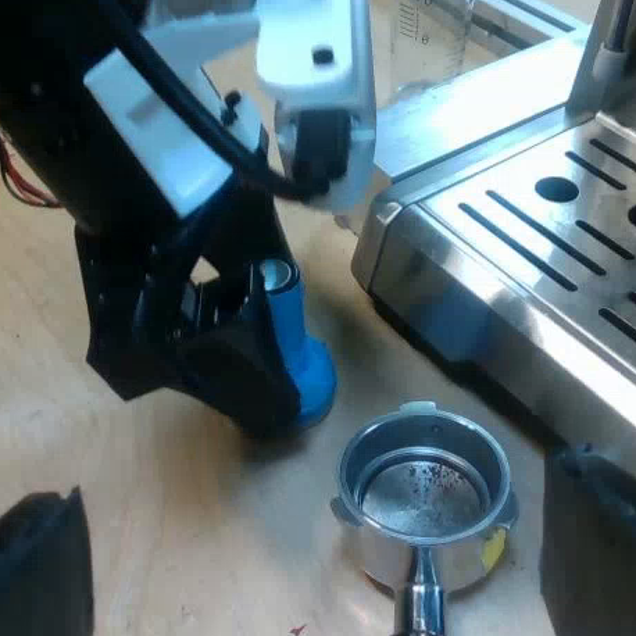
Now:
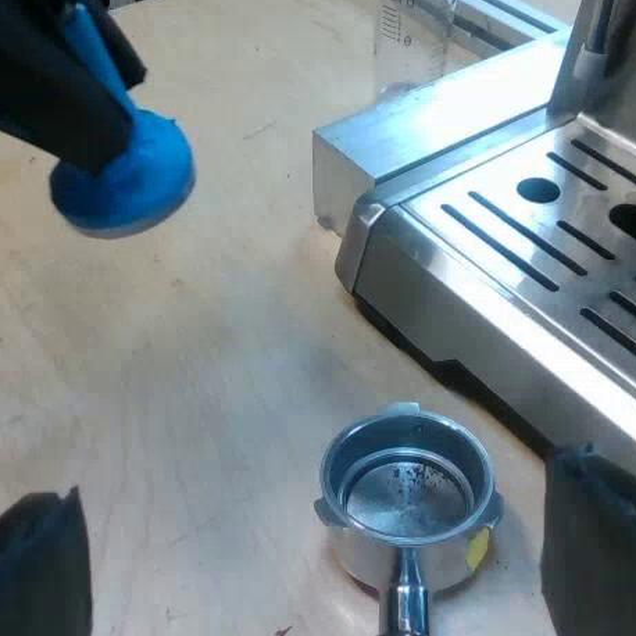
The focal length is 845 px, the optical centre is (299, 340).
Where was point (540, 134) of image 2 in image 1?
[559, 132]
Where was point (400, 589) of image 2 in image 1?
[416, 588]
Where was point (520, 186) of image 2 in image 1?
[538, 185]
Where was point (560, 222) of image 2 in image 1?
[578, 222]
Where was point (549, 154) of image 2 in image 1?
[567, 153]
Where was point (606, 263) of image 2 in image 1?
[625, 263]
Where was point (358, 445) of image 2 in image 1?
[375, 443]
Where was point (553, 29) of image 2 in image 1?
[571, 28]
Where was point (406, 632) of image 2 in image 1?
[421, 631]
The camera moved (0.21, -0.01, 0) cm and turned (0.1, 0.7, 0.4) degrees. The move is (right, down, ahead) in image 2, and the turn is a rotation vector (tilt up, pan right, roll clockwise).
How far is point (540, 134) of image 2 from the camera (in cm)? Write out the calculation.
In image 1: (559, 132)
Lens distortion: small
Corrected for the turn = (559, 132) rotated by (-0.1, -0.7, -0.4) degrees = (546, 133)
Shift in x = 546 - 540 = 6 px, too small to triangulate
Estimated depth: about 40.3 cm
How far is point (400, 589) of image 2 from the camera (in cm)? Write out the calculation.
In image 1: (416, 588)
Lens distortion: small
Corrected for the turn = (416, 588) rotated by (-0.1, -0.7, -0.4) degrees = (407, 588)
Shift in x = 407 - 400 = 7 px, too small to triangulate
Estimated depth: about 28.2 cm
